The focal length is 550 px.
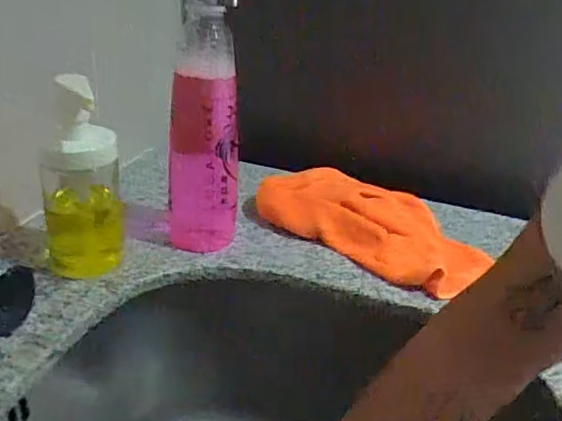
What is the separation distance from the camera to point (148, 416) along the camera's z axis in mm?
550

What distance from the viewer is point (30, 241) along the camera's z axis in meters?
0.503

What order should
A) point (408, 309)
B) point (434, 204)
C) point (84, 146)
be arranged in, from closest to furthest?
1. point (84, 146)
2. point (408, 309)
3. point (434, 204)

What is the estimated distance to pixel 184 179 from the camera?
0.470 meters

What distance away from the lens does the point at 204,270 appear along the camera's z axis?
48.6 cm

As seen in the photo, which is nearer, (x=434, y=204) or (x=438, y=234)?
(x=438, y=234)

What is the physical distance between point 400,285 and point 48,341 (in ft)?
0.930

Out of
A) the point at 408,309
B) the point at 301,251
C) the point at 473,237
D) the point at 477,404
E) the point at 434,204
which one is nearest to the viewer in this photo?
the point at 477,404

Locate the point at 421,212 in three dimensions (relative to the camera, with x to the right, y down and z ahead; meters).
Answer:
(0.155, 0.002, 0.610)

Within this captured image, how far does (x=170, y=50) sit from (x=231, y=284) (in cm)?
20.9

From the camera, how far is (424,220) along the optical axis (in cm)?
58.5

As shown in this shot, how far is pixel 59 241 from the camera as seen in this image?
1.540ft

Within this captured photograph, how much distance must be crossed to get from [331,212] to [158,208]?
0.185m

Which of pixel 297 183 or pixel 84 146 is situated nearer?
pixel 84 146

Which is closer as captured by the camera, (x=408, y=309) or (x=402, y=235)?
(x=408, y=309)

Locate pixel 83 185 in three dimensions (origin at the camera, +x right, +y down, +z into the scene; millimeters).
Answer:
(-166, -21, 466)

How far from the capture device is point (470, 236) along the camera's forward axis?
0.580 metres

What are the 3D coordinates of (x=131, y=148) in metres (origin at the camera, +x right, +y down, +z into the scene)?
(-0.198, -0.082, 0.732)

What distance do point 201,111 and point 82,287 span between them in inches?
6.63

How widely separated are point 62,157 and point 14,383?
0.537ft

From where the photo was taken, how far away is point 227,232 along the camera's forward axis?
0.515 meters

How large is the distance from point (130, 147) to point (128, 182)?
12.4 cm

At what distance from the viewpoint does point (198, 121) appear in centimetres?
44.2
